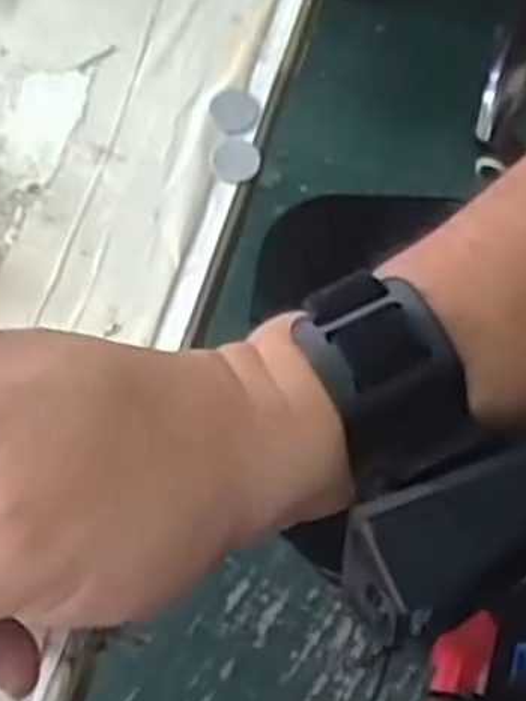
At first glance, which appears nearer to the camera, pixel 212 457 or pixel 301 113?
pixel 212 457

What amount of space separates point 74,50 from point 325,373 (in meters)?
0.195

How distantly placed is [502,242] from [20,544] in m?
0.144

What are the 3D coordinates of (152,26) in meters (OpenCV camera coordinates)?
(-0.042, -0.124, 0.386)

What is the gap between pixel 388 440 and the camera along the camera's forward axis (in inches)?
10.33

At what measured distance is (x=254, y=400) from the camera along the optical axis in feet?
0.843

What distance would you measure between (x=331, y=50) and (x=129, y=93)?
0.977 meters

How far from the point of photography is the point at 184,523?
0.241m

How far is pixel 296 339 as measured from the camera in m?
0.267

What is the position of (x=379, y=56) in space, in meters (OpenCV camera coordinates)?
(0.148, -0.375, 1.289)

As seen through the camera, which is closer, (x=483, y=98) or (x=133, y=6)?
(x=133, y=6)

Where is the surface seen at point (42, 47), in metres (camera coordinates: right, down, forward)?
(-0.084, -0.116, 0.388)

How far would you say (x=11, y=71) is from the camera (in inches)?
15.16

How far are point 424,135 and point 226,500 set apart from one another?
105.0cm

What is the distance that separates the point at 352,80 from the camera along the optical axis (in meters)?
1.280

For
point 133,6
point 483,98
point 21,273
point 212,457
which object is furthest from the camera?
point 483,98

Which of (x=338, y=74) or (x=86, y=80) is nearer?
(x=86, y=80)

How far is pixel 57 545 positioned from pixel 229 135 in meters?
0.187

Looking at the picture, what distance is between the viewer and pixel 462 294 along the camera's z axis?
267 millimetres

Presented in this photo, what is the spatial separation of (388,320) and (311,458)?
0.132ft

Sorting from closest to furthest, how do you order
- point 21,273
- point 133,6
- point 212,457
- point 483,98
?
point 212,457, point 21,273, point 133,6, point 483,98

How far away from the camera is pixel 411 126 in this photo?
124.0 cm

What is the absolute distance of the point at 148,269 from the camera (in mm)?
350
